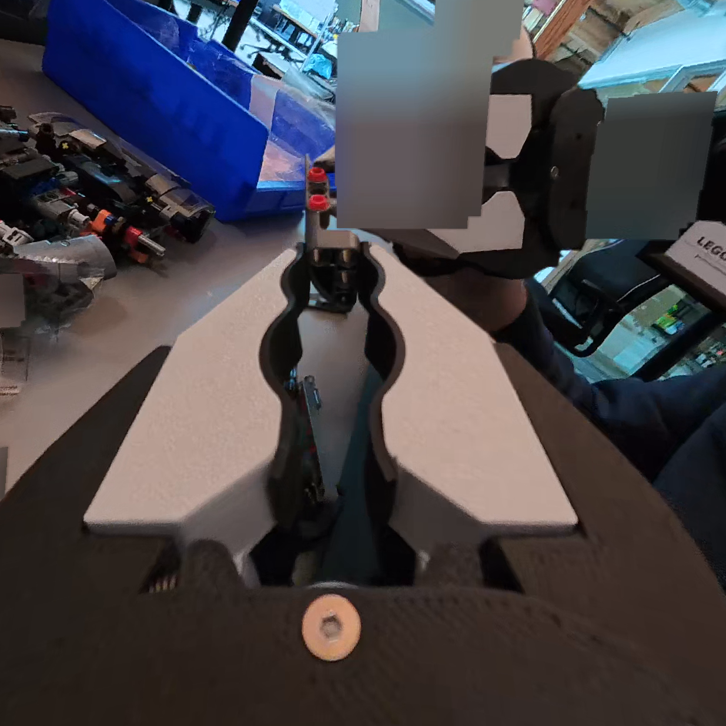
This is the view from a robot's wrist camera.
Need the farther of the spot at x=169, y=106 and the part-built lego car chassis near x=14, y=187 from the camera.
The spot at x=169, y=106.
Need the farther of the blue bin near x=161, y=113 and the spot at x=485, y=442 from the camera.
The blue bin near x=161, y=113.
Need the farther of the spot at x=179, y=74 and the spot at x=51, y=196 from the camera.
The spot at x=179, y=74.
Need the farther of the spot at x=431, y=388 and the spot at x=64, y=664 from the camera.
The spot at x=431, y=388.
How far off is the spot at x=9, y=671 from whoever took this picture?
0.052 m.
